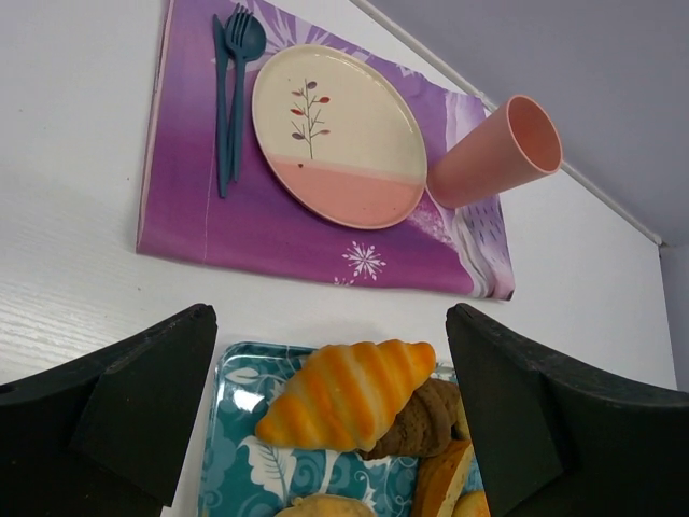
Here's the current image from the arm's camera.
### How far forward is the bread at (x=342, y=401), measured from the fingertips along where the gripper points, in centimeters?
3

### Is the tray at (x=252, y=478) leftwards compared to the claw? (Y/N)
Y

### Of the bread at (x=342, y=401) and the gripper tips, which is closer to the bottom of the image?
the bread at (x=342, y=401)

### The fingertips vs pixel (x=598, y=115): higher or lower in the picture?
lower

